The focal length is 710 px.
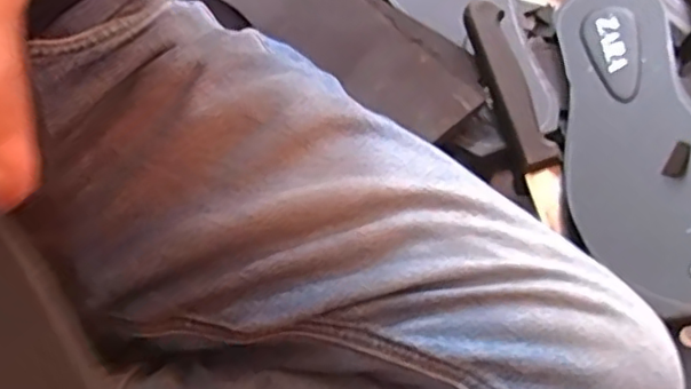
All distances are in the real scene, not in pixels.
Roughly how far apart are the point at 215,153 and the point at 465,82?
180 millimetres

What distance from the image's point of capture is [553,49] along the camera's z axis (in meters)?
0.50

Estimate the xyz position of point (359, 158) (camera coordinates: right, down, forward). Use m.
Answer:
(0.008, -0.018, 0.363)

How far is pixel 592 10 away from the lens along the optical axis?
1.626 feet

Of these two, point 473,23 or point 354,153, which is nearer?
point 354,153

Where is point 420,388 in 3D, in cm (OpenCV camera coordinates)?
(3.6, 9.1, 32.9)

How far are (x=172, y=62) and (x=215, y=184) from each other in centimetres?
7.2

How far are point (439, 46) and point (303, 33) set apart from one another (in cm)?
9.4

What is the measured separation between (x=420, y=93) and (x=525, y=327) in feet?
0.67

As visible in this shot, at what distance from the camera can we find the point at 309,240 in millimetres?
345

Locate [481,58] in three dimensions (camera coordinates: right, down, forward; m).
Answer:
(0.091, -0.090, 0.468)

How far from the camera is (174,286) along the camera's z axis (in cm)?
35.2

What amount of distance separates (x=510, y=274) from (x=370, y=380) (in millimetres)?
86

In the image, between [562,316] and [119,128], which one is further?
[119,128]

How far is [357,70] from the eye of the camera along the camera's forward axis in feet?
1.57

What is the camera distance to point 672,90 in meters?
0.44

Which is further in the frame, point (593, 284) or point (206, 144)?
point (206, 144)

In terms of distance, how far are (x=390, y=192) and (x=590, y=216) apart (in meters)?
0.15

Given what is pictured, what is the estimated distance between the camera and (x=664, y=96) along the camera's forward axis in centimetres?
44.0

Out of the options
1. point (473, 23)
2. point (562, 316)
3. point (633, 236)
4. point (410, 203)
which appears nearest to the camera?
point (562, 316)

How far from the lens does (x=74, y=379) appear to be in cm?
20.8

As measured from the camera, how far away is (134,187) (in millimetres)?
367

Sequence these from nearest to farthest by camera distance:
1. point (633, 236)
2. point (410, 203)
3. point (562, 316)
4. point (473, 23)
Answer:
1. point (562, 316)
2. point (410, 203)
3. point (633, 236)
4. point (473, 23)
